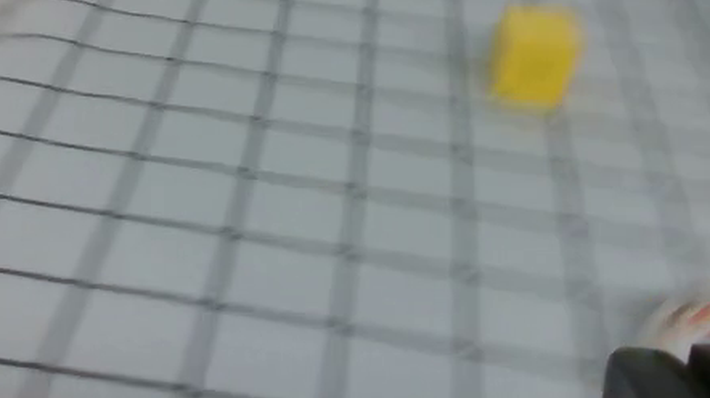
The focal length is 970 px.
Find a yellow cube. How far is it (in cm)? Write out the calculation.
Pixel: (538, 44)
Opposite edges: (527, 106), (544, 7)
Size in the image = √((544 - 527)² + (106 - 7)²) = 100 px
Real size ≈ 5.3 cm
Depth = focal length · real size / size in the image = 970 · 5.3 / 100 = 51.4 cm
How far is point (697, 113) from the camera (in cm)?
52.3
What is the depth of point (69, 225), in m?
0.384
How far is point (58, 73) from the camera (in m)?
0.470
